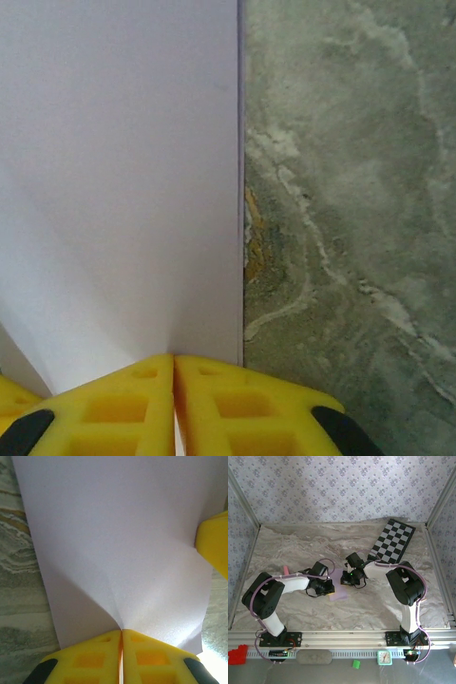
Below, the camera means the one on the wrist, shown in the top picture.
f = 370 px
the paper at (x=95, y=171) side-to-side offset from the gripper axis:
Left by 2 cm.
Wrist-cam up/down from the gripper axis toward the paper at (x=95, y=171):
Up.
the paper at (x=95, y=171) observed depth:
9 cm.
